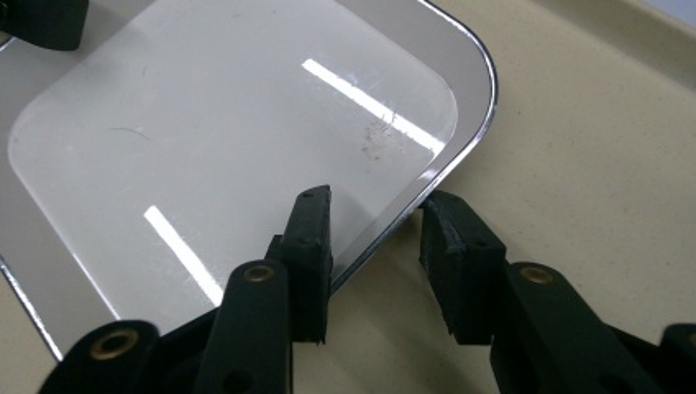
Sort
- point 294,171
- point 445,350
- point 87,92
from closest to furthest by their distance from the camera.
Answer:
point 445,350 < point 294,171 < point 87,92

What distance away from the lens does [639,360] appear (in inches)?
2.25

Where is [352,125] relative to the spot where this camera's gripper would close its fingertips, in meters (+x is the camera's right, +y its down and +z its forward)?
(-0.007, -0.031, 0.009)

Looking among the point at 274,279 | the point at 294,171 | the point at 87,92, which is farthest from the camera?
the point at 87,92

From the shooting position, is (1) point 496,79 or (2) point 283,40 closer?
(1) point 496,79

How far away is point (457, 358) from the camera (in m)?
0.100

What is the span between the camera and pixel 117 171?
0.429ft

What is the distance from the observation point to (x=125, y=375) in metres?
0.049

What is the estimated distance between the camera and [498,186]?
113 mm

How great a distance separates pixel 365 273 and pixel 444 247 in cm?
3.7

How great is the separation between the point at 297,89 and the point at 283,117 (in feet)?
0.040

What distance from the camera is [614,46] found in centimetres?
12.1

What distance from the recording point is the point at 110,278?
0.119m

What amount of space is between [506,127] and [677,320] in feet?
0.234

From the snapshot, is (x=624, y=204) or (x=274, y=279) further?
(x=624, y=204)

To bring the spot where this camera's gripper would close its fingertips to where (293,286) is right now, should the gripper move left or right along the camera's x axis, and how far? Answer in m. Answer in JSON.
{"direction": "left", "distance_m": 0.020}

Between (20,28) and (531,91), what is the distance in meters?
0.181

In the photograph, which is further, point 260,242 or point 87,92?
point 87,92

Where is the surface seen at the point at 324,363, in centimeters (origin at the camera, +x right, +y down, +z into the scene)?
(-0.7, 4.9, 10.4)

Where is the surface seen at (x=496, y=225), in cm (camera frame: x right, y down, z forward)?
(4.6, 0.9, 11.0)

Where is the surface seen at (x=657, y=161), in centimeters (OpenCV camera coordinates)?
(9.6, -1.1, 11.0)

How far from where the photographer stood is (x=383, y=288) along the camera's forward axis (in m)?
0.108

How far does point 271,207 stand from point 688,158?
0.131 m

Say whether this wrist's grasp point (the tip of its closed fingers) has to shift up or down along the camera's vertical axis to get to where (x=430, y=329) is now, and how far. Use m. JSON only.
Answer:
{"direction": "down", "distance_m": 0.032}

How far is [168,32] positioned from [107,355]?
139 mm

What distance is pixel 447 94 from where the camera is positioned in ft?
0.356

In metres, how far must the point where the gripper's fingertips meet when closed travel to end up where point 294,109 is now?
0.050
